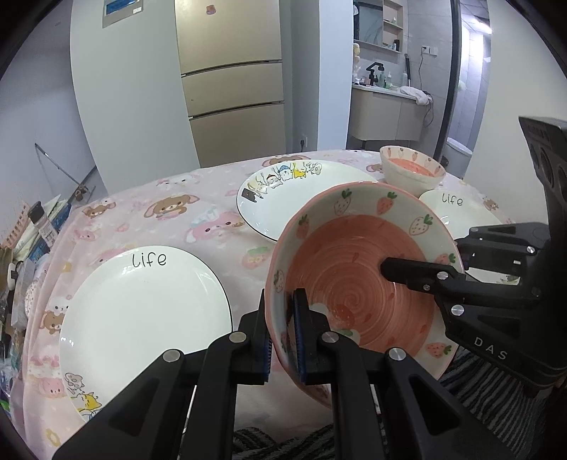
Which one is deeper in the image, the round worktop at (170,212) or the tall beige fridge at (234,81)?
[A] the round worktop
[B] the tall beige fridge
B
Which one is deeper in the image, the surface at (175,240) or the large pink bowl at (358,280)?
[A] the large pink bowl at (358,280)
[B] the surface at (175,240)
B
Which one is deeper in the image, the surface at (356,115) or the surface at (269,385)?
[A] the surface at (356,115)
[B] the surface at (269,385)
A
Which one is deeper in the image, the surface at (135,214) or the surface at (314,146)?
[A] the surface at (135,214)
[B] the surface at (314,146)
B
Which one is deeper in the image, the surface at (312,208) or the surface at (270,73)?
[A] the surface at (312,208)
[B] the surface at (270,73)
B
Please estimate how far the surface at (135,214) lies from the large pink bowl at (358,280).
[A] 60 cm
[B] 36 cm
[C] 101 cm
[D] 171 cm
B
What's the 3D distance the tall beige fridge at (234,81) to the round worktop at (170,212)?
[A] 95 cm
[B] 143 cm
A
